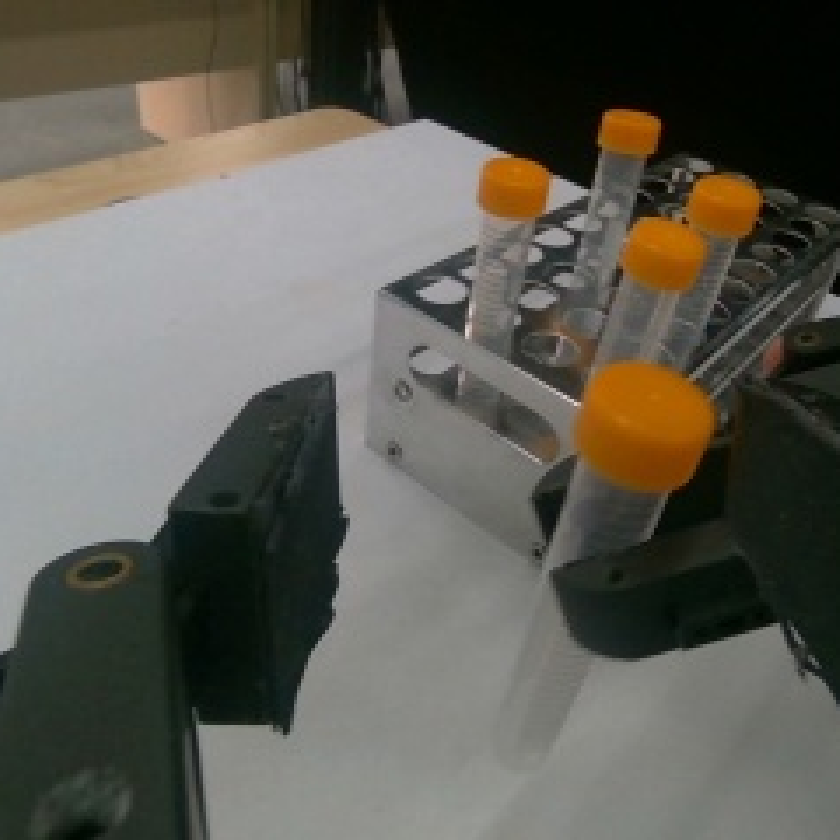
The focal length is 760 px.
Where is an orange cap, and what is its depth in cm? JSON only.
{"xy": [645, 414], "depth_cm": 11.9}
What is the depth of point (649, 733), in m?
0.232
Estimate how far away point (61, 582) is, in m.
0.071
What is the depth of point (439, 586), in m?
0.263
